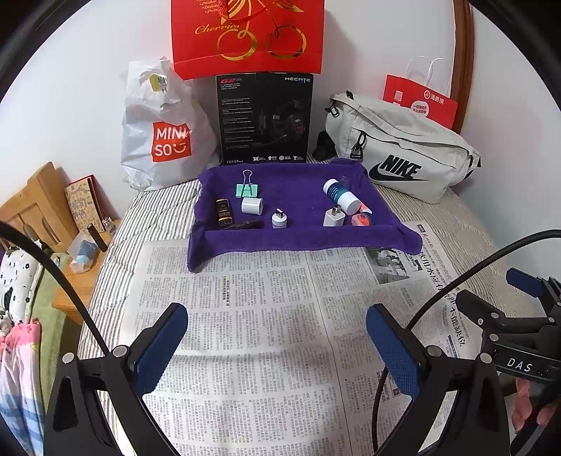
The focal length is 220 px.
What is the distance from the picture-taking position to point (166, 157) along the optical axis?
1.231ft

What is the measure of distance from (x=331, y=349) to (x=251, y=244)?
18.2 centimetres

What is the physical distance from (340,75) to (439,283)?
1.798 ft

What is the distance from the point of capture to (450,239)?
348 mm

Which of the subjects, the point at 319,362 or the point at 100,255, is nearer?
the point at 319,362

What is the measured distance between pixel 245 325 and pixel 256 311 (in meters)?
0.02

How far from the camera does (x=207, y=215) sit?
331 mm

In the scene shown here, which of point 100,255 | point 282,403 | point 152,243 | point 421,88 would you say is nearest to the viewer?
point 282,403

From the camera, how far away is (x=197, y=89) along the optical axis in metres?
0.39

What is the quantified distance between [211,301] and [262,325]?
0.246 feet

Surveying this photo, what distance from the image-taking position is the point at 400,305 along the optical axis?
0.839 ft

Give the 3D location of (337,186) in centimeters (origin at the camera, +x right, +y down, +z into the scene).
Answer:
(11.2, -10.6, 38.1)

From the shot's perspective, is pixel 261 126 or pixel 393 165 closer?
pixel 393 165

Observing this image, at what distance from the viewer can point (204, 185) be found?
1.279 ft

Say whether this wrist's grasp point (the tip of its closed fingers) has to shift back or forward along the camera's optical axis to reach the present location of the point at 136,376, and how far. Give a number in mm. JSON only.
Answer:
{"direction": "back", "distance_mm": 76}

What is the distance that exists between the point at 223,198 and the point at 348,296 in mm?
278

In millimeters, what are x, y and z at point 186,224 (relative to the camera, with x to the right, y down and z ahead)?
(-165, -35, 365)

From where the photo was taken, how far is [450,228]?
37.1 cm

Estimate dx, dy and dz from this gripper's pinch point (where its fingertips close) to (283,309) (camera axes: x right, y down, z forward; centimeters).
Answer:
(0.8, 4.7, 12.8)

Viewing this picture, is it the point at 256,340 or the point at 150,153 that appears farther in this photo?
the point at 150,153

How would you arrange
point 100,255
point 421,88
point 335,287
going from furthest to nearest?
point 100,255 → point 421,88 → point 335,287

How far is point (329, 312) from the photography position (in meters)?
0.26

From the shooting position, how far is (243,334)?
0.23m

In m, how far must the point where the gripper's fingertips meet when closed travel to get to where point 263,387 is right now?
0.13

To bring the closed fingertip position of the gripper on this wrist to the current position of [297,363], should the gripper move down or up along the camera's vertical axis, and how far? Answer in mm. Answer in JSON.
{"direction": "down", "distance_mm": 96}

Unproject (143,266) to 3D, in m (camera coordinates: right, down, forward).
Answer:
(-0.212, 0.035, 0.293)

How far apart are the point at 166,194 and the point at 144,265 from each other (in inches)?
7.99
